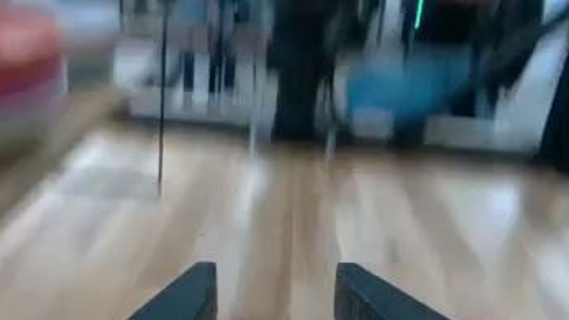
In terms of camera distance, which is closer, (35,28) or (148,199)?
(35,28)

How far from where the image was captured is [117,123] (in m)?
0.76

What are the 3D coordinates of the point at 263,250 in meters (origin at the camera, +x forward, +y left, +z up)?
(0.469, 0.020, -0.080)

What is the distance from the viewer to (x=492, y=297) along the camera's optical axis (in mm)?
438

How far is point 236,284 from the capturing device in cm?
41.4

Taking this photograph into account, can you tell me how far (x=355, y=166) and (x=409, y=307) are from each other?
2.008ft

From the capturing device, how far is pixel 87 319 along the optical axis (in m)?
0.35

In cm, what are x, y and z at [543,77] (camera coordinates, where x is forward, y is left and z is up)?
(78.5, -36.0, 11.3)

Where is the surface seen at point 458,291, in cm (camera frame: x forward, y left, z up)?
(44.2, -14.1, -10.8)

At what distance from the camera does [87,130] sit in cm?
32.6

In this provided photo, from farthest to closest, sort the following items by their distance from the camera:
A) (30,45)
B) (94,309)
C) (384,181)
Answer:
(384,181) → (94,309) → (30,45)

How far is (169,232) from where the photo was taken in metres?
0.48

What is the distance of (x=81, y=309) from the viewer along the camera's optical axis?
0.36m

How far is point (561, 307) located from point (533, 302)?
0.068 ft

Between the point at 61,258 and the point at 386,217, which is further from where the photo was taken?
the point at 386,217

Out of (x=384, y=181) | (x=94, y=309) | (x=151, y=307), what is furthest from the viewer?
(x=384, y=181)

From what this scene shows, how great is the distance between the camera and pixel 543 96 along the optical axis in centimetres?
78.7

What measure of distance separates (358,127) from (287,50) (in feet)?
0.54

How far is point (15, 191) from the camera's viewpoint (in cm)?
22.8

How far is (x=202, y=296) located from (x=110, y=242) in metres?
0.40

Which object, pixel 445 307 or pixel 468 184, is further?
pixel 468 184

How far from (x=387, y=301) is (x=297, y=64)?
2.176 ft

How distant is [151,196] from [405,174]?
32.2 cm
